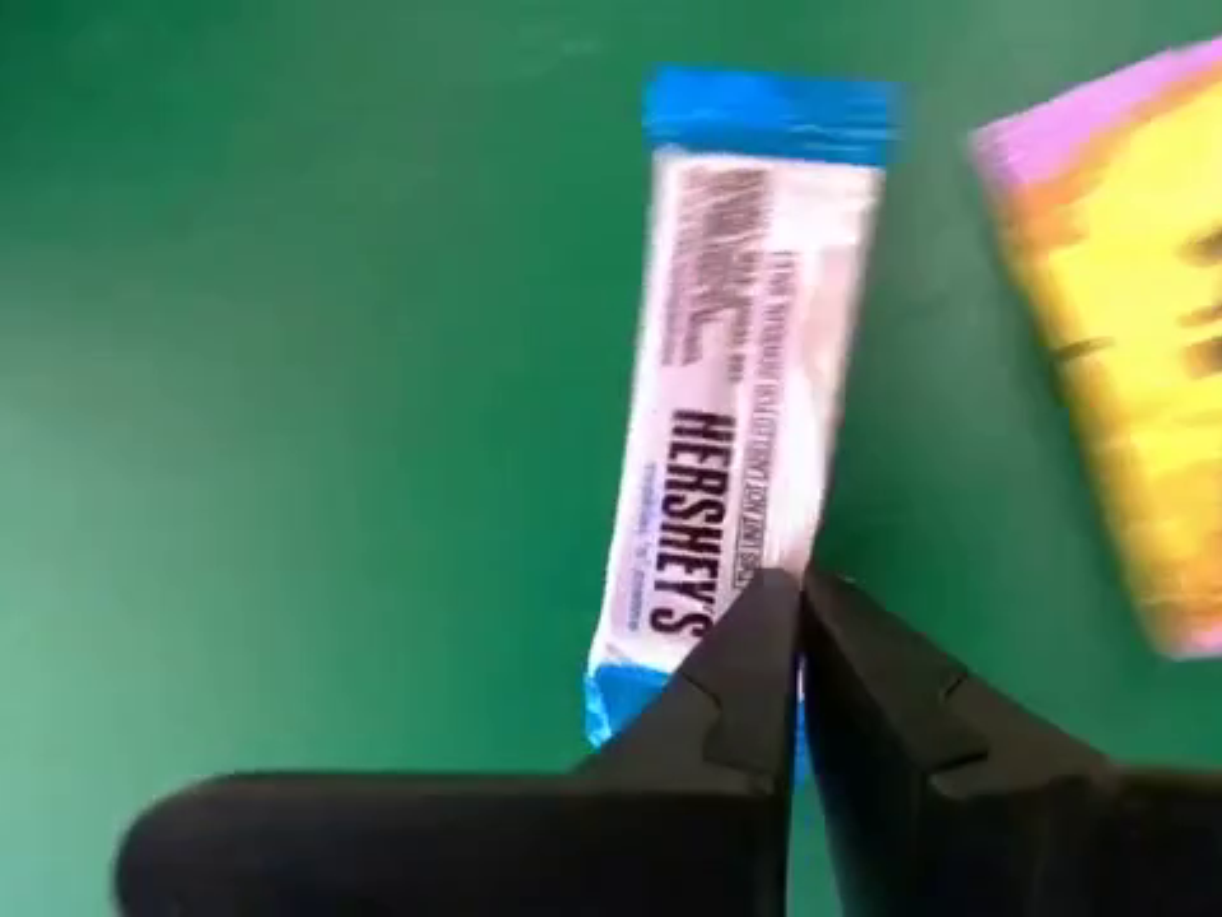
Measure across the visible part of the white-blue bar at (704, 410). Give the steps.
Actual span ≈ 2.7 cm
Opposite edges: (631, 403), (837, 424)
Apparent span = sqrt((837 - 631)^2 + (424 - 403)^2) = 207 px
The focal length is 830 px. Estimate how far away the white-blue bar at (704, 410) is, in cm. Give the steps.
Distance from the camera = focal length * actual span / apparent span = 830 * 2.7 / 207 = 10.8 cm
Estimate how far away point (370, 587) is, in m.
0.13
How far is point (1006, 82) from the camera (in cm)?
11.5
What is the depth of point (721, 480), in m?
0.11
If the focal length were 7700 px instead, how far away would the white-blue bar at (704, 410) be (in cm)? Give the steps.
Distance from the camera = focal length * actual span / apparent span = 7700 * 2.7 / 207 = 100.4 cm
